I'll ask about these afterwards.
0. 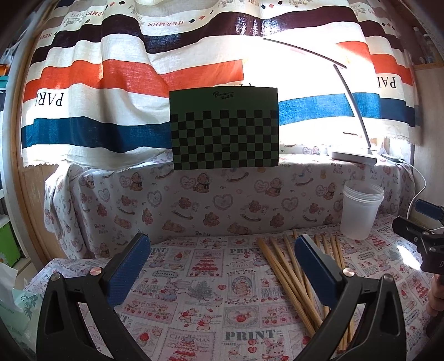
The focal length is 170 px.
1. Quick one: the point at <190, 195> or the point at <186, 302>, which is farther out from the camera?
point at <190, 195>
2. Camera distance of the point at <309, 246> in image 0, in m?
0.084
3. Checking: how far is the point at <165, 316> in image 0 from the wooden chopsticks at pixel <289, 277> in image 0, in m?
0.171
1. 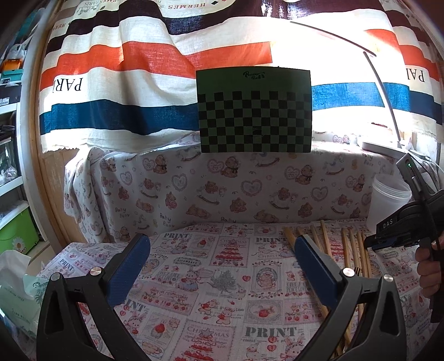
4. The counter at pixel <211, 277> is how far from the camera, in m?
0.201
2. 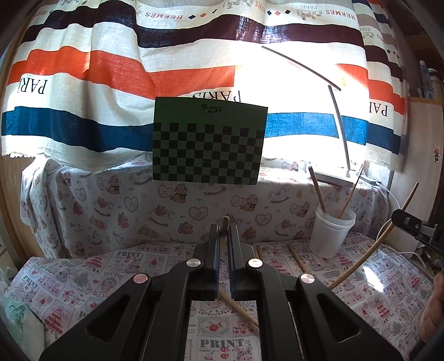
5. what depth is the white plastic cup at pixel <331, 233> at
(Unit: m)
0.279
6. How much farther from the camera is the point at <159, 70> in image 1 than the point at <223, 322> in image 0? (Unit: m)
0.107
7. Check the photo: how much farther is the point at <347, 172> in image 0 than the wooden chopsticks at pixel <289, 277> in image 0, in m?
0.096
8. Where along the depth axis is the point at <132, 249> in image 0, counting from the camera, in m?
0.082
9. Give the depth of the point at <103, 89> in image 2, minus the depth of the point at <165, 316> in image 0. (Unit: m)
0.060
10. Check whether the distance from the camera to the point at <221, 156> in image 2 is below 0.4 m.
Yes.
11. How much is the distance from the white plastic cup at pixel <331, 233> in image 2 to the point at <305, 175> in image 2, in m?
0.161
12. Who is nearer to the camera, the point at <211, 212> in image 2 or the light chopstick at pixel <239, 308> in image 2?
light chopstick at pixel <239, 308> in image 2
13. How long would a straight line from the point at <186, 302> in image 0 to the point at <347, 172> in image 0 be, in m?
0.384
